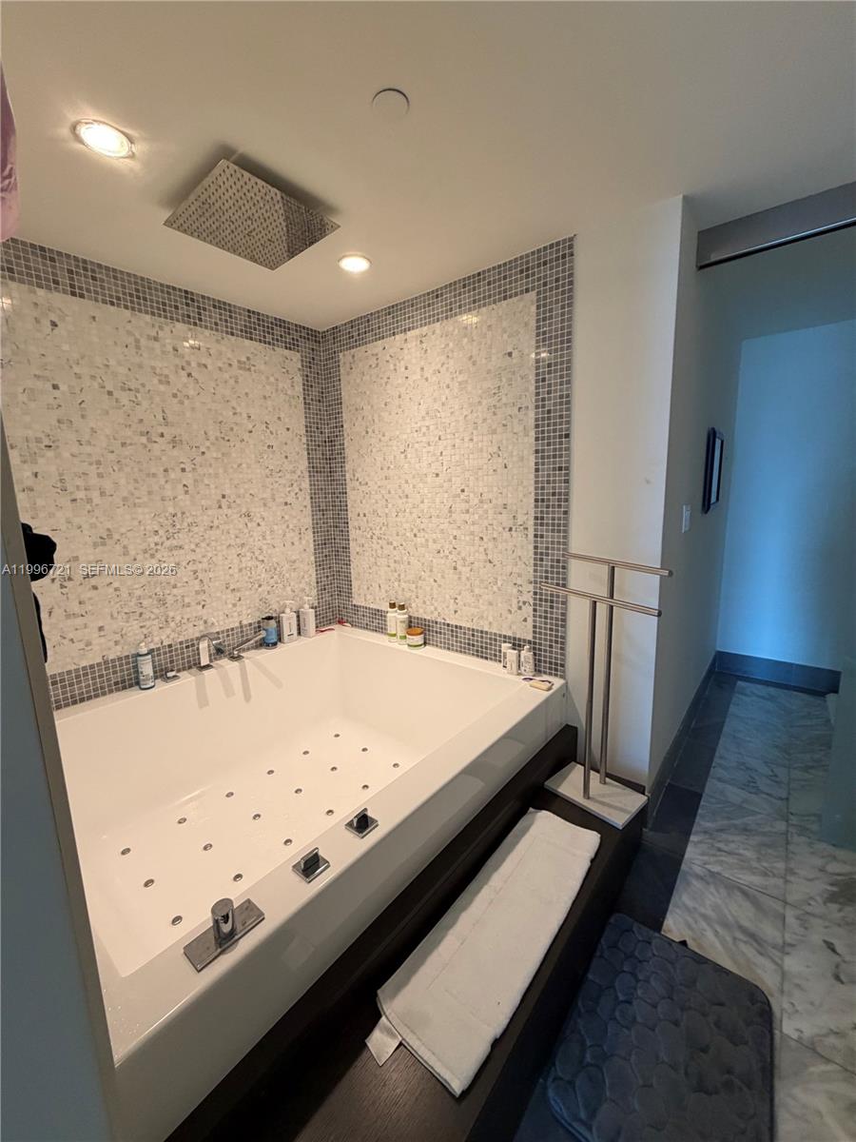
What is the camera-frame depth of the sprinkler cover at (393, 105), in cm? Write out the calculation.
Edge pixels: (370, 104), (410, 104)
Real size parallel to the image plane: about 9.4 cm
Size in the image = 410 - 370 = 40 px
Focal length: about 460 px
Distance from the camera = focal length * real size / size in the image = 460 * 9.4 / 40 = 108.1 cm
